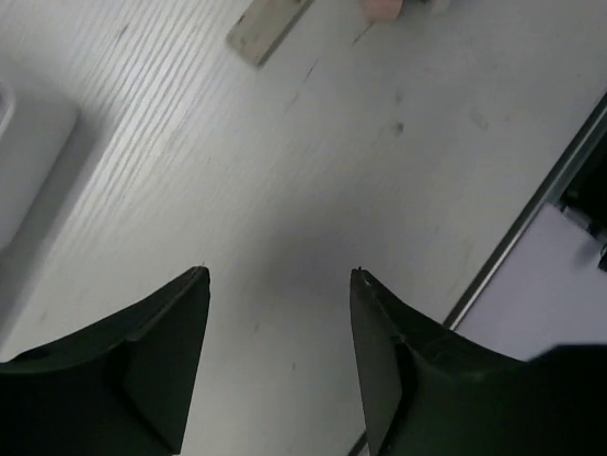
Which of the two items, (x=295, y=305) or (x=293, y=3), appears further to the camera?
(x=295, y=305)

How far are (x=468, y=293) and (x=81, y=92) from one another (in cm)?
25.2

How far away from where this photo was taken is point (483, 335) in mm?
281

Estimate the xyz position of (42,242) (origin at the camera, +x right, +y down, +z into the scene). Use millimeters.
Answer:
(-142, 8, 228)

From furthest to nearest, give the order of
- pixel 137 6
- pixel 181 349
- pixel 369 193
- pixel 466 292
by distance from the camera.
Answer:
pixel 466 292
pixel 369 193
pixel 137 6
pixel 181 349

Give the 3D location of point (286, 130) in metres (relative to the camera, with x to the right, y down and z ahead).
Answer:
(-0.009, -0.053, 0.237)

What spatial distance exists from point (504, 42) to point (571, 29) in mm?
42

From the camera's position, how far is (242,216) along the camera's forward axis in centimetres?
24.2

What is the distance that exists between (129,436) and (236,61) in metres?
0.20

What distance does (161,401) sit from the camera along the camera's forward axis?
8.8 cm

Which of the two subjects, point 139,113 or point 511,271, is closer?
point 139,113

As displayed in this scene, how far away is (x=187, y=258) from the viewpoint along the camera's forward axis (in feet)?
0.79

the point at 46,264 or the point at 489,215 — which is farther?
the point at 489,215

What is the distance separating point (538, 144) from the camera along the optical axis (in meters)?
0.26

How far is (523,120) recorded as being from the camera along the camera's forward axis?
257mm

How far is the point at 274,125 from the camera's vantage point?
0.23 metres

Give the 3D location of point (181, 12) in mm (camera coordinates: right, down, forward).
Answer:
(-62, -110, 217)

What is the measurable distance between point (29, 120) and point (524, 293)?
11.33 inches

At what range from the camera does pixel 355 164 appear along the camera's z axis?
24.7cm

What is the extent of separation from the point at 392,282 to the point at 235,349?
0.341ft

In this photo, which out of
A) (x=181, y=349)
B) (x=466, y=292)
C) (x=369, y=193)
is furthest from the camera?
(x=466, y=292)

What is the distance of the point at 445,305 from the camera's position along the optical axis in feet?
0.90

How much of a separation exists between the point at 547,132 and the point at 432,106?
0.08 m
